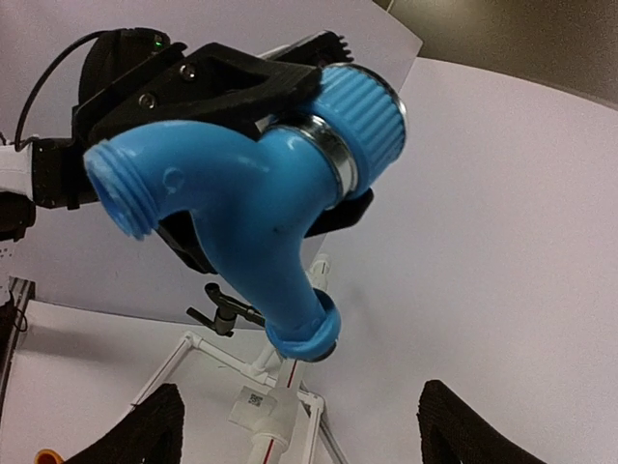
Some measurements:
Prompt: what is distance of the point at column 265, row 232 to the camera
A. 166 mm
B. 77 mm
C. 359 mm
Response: B. 77 mm

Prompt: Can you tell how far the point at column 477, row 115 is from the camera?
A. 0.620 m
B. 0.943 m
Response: A. 0.620 m

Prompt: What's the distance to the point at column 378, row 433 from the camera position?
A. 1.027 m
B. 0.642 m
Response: B. 0.642 m

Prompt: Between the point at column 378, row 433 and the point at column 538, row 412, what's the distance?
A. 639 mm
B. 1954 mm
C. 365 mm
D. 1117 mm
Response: C. 365 mm

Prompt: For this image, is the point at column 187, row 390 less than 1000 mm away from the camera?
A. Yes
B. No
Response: A. Yes

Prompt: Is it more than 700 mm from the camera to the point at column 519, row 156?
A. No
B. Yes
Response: A. No

